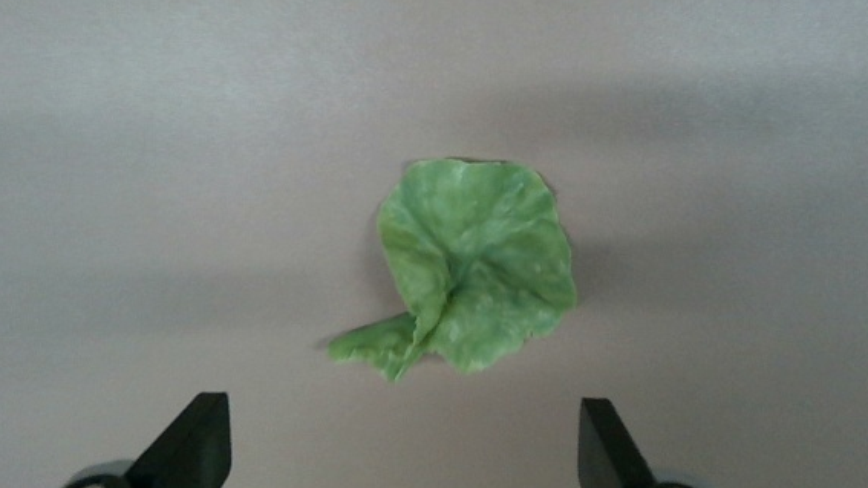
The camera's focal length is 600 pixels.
(1) Work out how much the end effector should move sideways and vertically to point at the green lettuce at (476, 250). Give it in mm. Tell me briefly.
Solution: Approximately 27mm to the right and 26mm up.
(2) Distance from the jaw tips to the green lettuce at (476, 250) along the approach axis (mm)? Tell me briefly.
Solution: Around 141mm forward.
